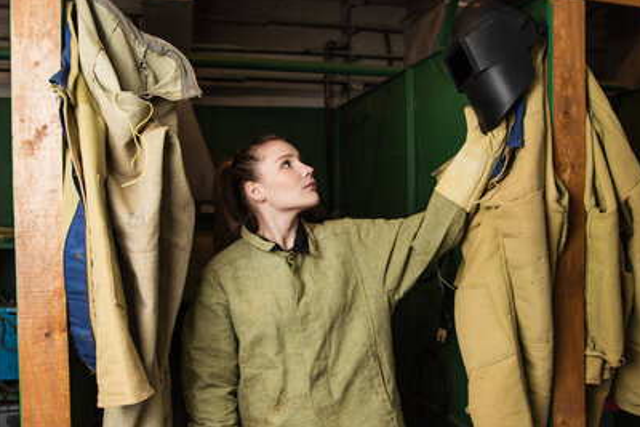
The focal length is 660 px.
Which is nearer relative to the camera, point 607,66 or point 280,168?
point 280,168

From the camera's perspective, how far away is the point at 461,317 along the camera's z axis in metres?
1.91

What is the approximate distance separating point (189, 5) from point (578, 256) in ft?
7.84

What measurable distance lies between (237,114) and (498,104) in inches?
95.9

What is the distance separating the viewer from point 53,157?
5.31 ft

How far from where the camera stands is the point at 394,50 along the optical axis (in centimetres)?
438

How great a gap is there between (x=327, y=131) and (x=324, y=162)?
193mm

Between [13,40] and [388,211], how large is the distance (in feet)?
5.94

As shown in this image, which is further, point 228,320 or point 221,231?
point 221,231

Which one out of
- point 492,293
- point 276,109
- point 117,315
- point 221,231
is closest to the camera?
point 117,315

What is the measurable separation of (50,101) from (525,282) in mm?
1323

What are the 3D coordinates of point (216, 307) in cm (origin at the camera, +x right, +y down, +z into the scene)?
(-30, 27, 190)

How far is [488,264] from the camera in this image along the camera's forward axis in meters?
1.87

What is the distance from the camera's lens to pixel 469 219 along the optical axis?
6.43ft

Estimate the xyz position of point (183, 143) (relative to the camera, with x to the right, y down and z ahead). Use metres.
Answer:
(-0.57, -0.29, 2.79)

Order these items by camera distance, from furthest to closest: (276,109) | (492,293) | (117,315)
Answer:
1. (276,109)
2. (492,293)
3. (117,315)

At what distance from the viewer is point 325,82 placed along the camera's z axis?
413 centimetres

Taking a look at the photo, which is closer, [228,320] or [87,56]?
[87,56]

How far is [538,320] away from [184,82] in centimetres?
116

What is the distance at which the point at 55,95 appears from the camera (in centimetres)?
163

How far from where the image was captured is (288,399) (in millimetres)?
1866

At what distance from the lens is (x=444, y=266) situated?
2.41 m

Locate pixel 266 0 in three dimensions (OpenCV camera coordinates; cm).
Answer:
(-33, -132, 415)
